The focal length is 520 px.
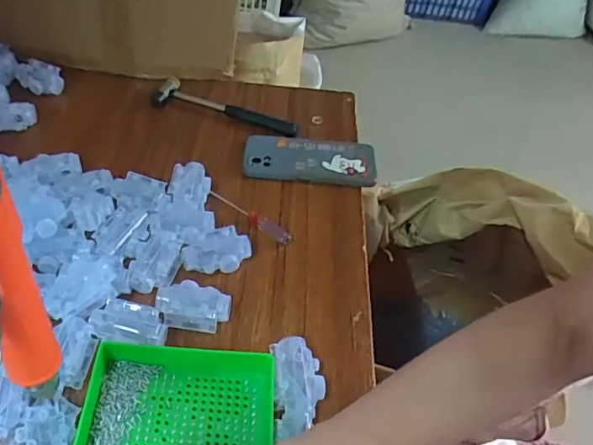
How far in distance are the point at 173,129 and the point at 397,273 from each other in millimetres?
682

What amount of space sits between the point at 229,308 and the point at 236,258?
61mm

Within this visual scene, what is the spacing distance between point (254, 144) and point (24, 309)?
0.448m

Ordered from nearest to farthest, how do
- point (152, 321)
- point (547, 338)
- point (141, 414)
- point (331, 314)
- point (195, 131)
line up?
point (547, 338), point (141, 414), point (152, 321), point (331, 314), point (195, 131)

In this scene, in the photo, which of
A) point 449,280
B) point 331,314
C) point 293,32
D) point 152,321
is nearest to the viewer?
point 152,321

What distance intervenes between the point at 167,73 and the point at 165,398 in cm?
51.2

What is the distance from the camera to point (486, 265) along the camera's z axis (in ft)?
3.516

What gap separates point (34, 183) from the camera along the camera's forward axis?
532 mm

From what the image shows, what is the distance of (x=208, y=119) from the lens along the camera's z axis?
0.711 m

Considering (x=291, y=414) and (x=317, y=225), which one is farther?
(x=317, y=225)

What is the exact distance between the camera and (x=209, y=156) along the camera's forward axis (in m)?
0.699

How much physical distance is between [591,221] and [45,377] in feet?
2.105

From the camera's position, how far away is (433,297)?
1.250m

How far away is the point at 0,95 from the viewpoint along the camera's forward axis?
642mm

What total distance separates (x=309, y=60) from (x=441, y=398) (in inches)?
35.12

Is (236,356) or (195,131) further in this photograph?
(195,131)

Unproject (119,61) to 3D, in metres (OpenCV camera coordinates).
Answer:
(-0.271, -0.246, 0.780)

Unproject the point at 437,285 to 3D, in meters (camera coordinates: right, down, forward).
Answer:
(0.308, 0.144, 1.208)

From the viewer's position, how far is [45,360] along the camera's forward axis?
0.286 meters

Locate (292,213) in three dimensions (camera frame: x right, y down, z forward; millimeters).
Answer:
(-7, -10, 606)

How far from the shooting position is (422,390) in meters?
0.333

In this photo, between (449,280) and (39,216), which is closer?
(39,216)

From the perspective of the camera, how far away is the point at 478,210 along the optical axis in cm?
76.4
